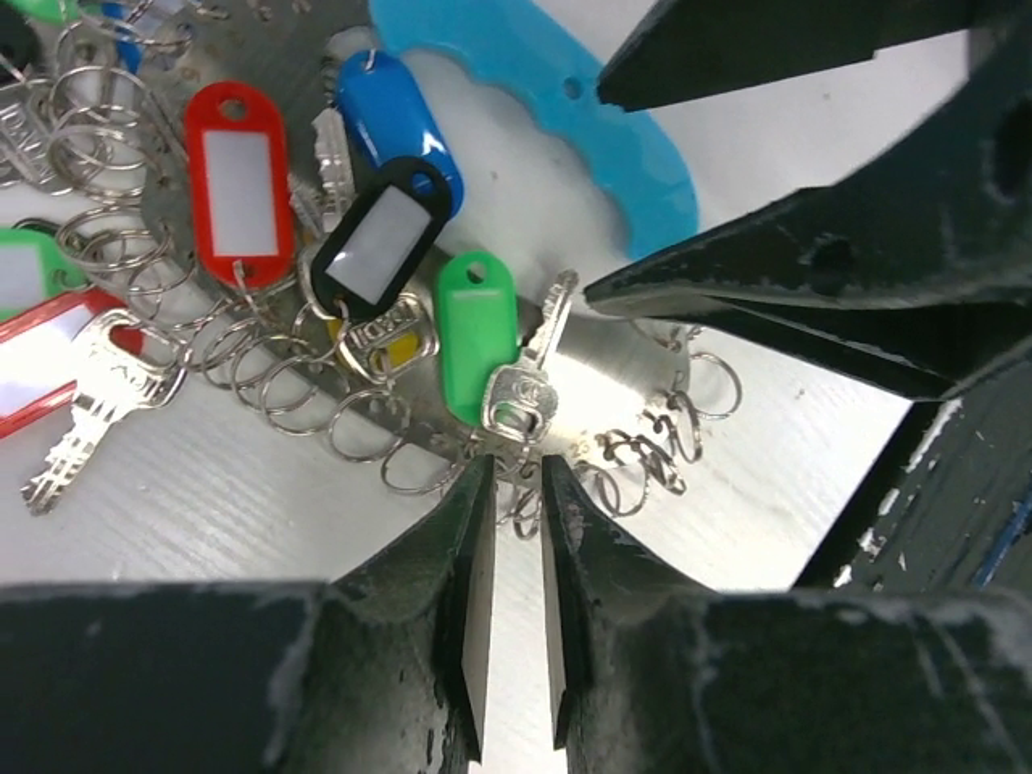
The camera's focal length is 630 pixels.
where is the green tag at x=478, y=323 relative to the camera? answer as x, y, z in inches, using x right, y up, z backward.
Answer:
(-0.5, 0.7, -6.8)
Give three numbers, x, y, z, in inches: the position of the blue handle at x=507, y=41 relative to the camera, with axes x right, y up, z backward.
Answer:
(-0.2, 3.8, -6.8)
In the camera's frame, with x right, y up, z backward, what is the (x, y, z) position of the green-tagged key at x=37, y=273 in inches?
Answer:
(-4.4, 1.0, -5.6)
